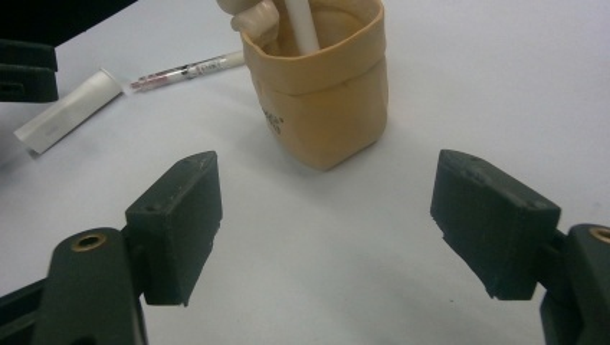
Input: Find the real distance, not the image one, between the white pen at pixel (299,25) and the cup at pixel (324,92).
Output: approximately 5.7 centimetres
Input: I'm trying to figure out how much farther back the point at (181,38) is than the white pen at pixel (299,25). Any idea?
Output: approximately 17.3 centimetres
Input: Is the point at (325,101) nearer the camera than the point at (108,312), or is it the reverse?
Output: the point at (108,312)
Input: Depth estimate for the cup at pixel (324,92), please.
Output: approximately 14.2 centimetres
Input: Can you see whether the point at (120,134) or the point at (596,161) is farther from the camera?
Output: the point at (120,134)
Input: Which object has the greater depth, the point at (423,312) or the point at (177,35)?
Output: the point at (177,35)
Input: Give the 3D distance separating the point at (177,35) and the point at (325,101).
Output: approximately 28.7 centimetres
